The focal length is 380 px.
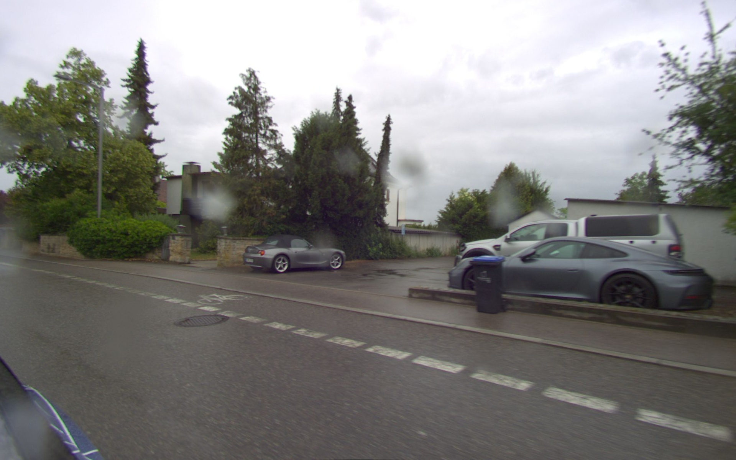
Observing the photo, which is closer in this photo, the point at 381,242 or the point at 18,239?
the point at 381,242

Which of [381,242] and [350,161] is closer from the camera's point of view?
[350,161]

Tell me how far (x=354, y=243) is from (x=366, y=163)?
3.79 meters

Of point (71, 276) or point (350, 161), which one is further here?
point (350, 161)

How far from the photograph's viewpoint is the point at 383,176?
65.1 feet

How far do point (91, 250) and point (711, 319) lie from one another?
22.1 meters

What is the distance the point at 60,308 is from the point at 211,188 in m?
17.9

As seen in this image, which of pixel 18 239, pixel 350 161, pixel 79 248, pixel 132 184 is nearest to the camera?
pixel 350 161

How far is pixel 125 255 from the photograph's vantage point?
1842 centimetres

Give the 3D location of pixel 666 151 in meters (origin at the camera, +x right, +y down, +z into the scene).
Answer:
(6.17, -1.51, 7.76)

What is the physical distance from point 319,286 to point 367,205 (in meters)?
6.96

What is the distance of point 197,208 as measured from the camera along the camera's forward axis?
2709 centimetres

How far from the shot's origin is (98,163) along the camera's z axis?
20312mm

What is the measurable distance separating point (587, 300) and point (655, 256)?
46.8 inches

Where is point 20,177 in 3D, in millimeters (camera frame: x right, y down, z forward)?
(-24668, -3589, 27647)

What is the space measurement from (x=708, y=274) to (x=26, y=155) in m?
25.6

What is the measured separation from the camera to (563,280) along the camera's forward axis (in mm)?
6630

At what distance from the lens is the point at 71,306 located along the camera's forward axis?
7.77m

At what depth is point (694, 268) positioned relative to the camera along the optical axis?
18.4ft

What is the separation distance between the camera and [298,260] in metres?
13.4

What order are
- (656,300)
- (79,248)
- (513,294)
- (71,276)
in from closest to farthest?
(656,300), (513,294), (71,276), (79,248)

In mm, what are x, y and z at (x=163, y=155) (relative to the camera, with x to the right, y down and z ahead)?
(-14977, -5354, 28861)

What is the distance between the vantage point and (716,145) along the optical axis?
685cm
